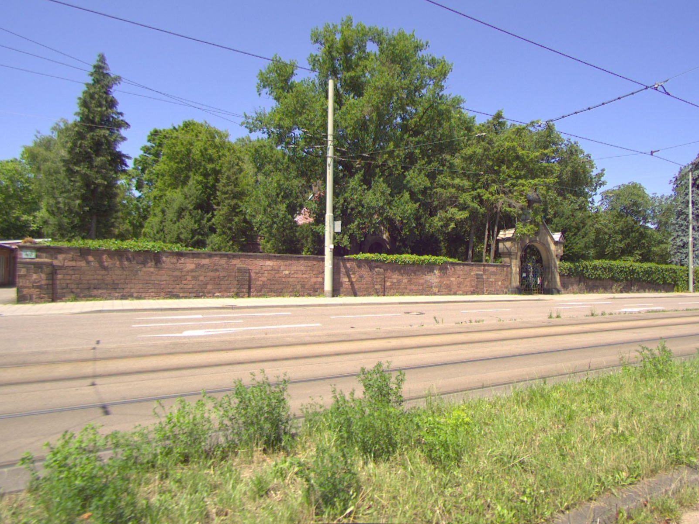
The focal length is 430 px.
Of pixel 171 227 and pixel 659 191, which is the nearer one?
pixel 171 227

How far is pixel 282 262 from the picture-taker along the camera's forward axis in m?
20.6

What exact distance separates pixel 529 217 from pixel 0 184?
289 ft

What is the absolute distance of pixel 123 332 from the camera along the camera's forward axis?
1028 centimetres

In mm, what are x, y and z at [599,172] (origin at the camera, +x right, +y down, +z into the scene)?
(20418, -7034, 34690)

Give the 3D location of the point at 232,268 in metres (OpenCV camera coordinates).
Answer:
(-5.27, 0.30, 19.49)

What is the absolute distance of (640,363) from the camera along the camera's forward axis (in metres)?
5.56

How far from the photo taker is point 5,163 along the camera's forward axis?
249ft

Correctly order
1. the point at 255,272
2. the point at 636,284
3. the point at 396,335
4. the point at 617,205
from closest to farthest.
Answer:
the point at 396,335 → the point at 255,272 → the point at 636,284 → the point at 617,205

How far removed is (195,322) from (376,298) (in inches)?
358

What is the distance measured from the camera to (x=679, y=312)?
17.0 meters

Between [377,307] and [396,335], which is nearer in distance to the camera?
[396,335]

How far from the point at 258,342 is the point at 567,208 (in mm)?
28066

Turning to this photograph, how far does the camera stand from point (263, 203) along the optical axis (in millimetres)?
27243

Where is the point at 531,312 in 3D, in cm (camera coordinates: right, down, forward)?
(708, 189, 1658)

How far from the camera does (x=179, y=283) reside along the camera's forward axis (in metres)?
18.5

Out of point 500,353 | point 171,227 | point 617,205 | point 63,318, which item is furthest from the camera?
point 617,205

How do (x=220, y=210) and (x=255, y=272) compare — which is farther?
(x=220, y=210)

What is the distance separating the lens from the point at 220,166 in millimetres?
43089

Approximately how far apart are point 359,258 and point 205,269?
7.78 m

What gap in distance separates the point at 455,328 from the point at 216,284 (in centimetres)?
1162

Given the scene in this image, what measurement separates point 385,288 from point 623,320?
11838mm

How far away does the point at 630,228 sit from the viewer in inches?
2025
